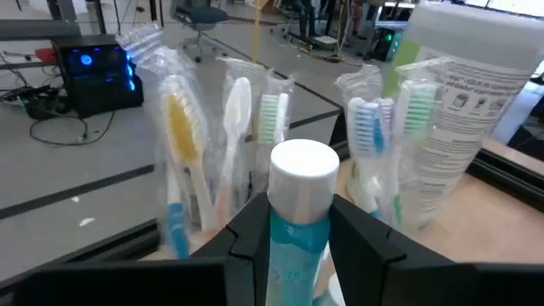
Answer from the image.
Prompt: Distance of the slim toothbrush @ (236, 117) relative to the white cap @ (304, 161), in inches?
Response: 2.1 in.

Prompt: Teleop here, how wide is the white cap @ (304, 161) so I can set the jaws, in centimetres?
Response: 2.2 cm.

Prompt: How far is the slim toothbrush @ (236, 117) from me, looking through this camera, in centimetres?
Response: 13.3 cm.

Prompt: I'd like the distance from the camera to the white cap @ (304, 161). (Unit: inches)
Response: 3.7 in.

